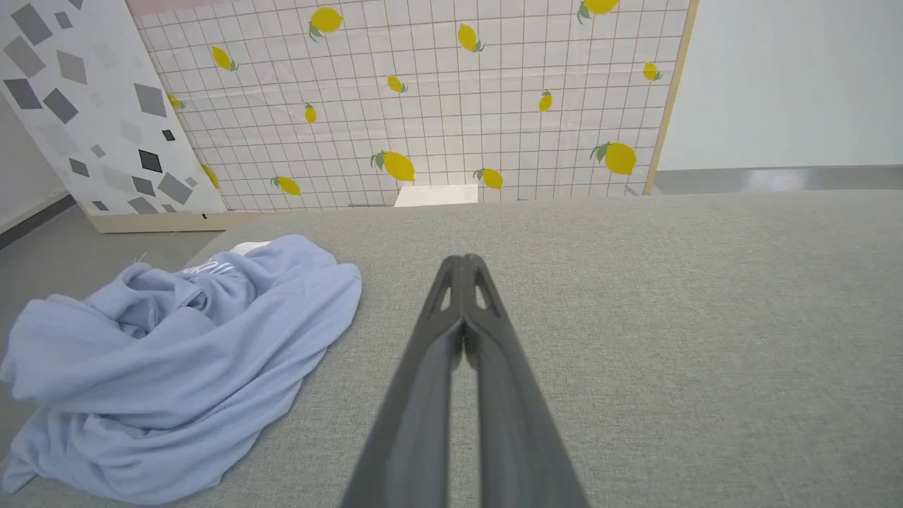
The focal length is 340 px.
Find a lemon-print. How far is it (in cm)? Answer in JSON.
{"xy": [399, 168], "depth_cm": 95.4}
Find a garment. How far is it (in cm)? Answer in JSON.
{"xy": [161, 365], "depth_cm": 19.5}
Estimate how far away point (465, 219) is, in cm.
41.3
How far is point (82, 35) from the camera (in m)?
0.78
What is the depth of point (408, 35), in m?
0.77
